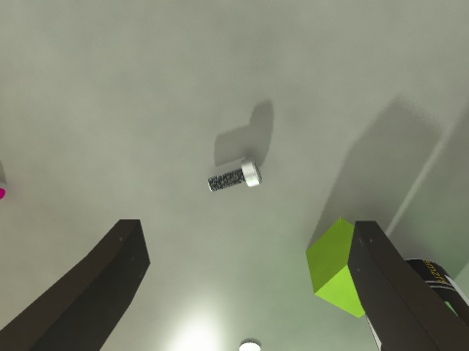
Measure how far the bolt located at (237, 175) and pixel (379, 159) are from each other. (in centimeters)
9.6 cm.
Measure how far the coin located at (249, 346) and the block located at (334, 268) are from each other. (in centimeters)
15.0 cm.
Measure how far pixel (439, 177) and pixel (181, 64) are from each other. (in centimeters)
18.5 cm.
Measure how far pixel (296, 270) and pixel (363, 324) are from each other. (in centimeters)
9.5 cm.
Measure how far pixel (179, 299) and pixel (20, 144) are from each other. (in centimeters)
16.6 cm.
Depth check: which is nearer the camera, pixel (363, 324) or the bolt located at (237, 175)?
The bolt located at (237, 175).
